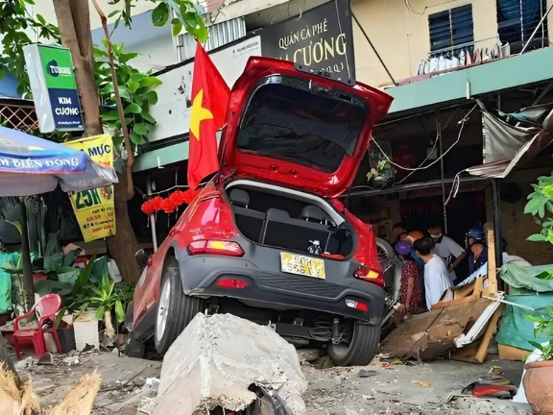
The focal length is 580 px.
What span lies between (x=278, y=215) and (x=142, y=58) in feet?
29.8

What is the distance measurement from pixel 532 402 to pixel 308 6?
932cm

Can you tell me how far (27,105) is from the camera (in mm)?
10048

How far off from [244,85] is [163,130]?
17.5 ft

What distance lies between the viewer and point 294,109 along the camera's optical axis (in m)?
5.40

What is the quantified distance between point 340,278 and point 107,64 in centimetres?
748

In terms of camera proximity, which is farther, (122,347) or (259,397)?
(122,347)

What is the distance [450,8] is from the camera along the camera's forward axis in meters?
10.3

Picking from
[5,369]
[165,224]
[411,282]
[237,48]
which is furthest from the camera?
[165,224]

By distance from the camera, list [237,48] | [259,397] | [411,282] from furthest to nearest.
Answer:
[237,48] → [411,282] → [259,397]

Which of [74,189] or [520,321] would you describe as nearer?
[520,321]

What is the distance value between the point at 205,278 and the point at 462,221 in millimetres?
7104

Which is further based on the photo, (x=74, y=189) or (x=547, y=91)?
(x=74, y=189)

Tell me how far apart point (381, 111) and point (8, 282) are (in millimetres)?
7086

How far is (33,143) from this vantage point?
21.3 feet

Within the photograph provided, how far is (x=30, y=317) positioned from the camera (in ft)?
26.0

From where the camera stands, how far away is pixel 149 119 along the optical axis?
33.3 ft

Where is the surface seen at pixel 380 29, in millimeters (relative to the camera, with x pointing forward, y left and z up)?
(11167, -2008, 3433)

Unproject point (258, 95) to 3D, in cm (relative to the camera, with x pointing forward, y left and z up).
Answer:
(521, 16, 101)

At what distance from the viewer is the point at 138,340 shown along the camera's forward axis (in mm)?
6494

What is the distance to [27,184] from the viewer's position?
26.7 feet

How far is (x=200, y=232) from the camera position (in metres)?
4.87

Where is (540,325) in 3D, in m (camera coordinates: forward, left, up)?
(3.80, -1.73, -0.77)
